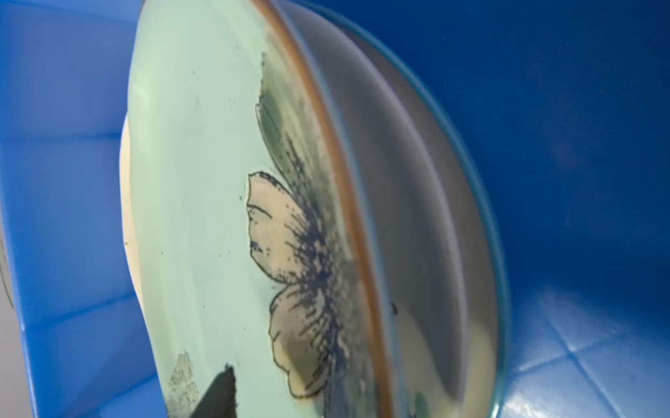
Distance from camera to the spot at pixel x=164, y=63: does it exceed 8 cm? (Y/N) Y.
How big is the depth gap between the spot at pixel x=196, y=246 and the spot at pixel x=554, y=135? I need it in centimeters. The spot at pixel x=196, y=246 is 5.7 cm farther back.
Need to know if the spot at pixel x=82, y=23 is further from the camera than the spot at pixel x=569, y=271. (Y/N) Y.
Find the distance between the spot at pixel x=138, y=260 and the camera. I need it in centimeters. Maybe 19.4 cm.
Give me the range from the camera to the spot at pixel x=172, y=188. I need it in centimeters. 16.3 cm.
